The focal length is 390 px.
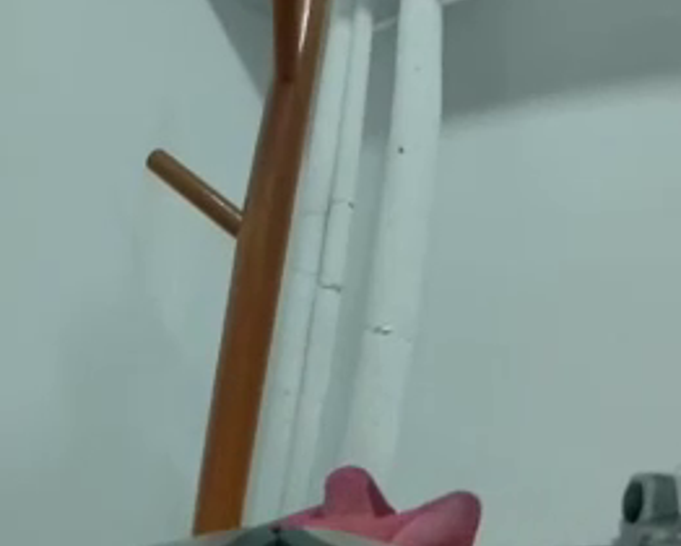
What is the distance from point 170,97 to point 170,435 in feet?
2.106

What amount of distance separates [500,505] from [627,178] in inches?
23.58

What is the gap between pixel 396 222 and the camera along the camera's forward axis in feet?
1.877

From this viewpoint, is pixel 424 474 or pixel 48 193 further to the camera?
pixel 424 474

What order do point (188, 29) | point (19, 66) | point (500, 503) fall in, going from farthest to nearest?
1. point (188, 29)
2. point (500, 503)
3. point (19, 66)

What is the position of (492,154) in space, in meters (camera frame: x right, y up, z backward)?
(0.296, 0.233, -0.756)

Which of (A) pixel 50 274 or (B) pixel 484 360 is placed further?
(B) pixel 484 360

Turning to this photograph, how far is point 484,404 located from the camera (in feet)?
2.122

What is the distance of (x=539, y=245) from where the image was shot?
0.675 m

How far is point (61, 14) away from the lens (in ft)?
1.627

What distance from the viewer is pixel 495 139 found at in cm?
76.0

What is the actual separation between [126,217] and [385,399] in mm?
509

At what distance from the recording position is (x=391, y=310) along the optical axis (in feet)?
1.784

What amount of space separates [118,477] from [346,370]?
45.3 cm

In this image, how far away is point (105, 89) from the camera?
566 mm

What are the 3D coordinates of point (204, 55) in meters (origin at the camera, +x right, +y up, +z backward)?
(-0.258, 0.446, -0.725)

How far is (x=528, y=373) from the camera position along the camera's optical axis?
62.7cm

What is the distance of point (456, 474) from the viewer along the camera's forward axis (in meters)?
0.631

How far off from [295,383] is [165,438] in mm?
287

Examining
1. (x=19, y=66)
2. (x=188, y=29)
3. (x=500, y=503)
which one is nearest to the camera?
(x=19, y=66)

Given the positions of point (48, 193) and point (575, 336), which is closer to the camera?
point (48, 193)

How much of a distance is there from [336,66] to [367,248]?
1.219ft

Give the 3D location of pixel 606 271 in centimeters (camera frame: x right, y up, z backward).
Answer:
(44.3, 1.5, -60.9)
